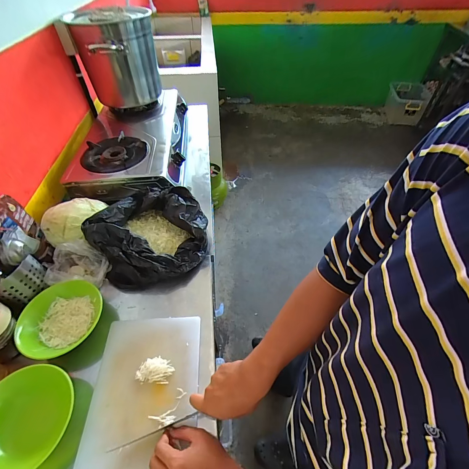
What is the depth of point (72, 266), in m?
0.595
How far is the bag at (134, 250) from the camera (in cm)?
69.3
